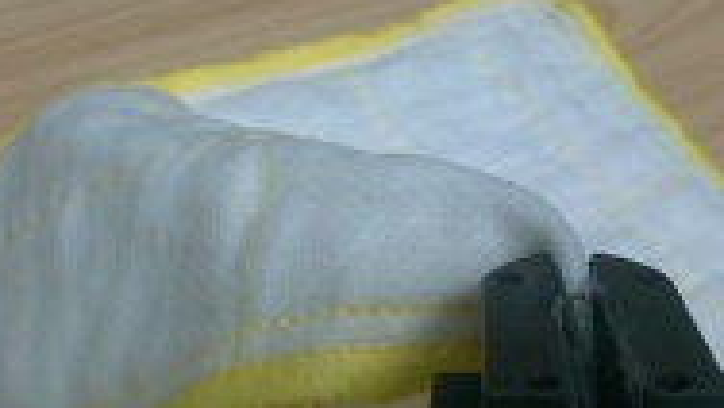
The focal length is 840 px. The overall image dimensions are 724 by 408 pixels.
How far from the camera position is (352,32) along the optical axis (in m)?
0.275

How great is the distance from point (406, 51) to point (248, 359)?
156 mm

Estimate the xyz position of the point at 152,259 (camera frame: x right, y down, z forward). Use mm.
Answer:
(-36, 10, 152)

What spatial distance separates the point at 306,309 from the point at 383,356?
1.3 cm

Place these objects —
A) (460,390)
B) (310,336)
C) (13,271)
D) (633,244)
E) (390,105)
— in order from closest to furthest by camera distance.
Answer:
(460,390) → (310,336) → (13,271) → (633,244) → (390,105)

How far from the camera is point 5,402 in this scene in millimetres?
161

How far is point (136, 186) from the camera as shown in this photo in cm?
15.7

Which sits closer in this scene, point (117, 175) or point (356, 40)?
point (117, 175)

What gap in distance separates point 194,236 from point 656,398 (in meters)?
0.093

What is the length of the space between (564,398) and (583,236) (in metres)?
0.160

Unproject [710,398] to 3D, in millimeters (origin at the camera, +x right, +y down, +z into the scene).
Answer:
(32, 18, 72)

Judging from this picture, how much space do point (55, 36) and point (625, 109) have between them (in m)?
0.170

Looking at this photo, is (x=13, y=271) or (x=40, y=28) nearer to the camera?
(x=13, y=271)

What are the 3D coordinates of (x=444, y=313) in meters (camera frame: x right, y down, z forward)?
(0.012, 0.015, 0.116)

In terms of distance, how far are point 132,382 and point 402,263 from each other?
5.9cm

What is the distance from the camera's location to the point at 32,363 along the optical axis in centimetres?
16.0

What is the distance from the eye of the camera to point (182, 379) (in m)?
0.144

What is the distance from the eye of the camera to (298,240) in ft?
0.416

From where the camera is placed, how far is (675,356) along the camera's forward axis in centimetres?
7.9

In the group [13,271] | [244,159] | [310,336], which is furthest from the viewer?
[13,271]

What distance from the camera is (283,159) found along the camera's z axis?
0.143m

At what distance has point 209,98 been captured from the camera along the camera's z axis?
24.2cm
